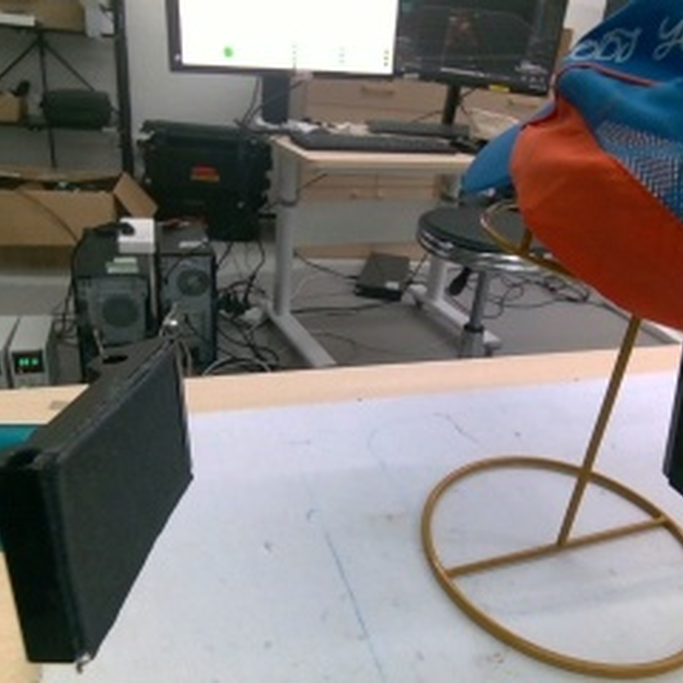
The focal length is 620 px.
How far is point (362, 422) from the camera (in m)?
0.44
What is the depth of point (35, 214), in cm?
226.1
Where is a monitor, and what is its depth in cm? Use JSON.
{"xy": [280, 38], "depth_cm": 158.4}
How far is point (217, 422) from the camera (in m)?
0.42
